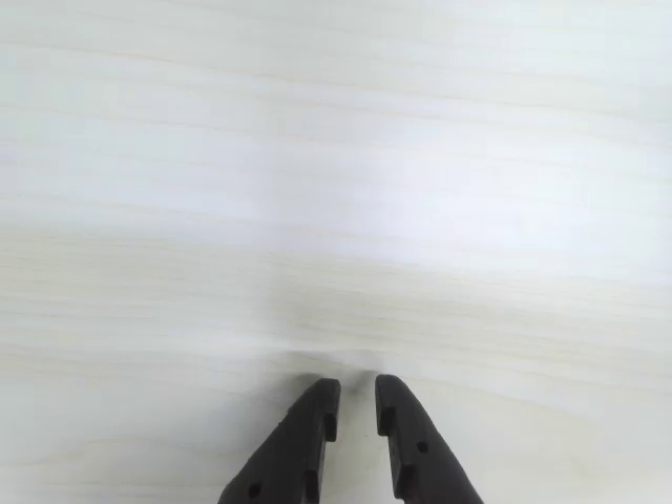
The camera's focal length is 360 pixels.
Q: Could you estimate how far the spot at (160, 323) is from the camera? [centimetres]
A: Looks like 12.4 centimetres.
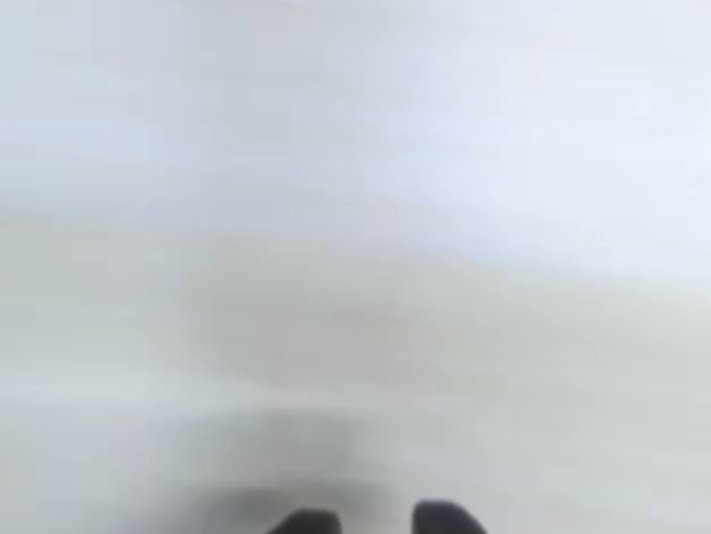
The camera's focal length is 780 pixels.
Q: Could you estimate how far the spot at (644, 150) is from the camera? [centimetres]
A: Looks like 13.8 centimetres.
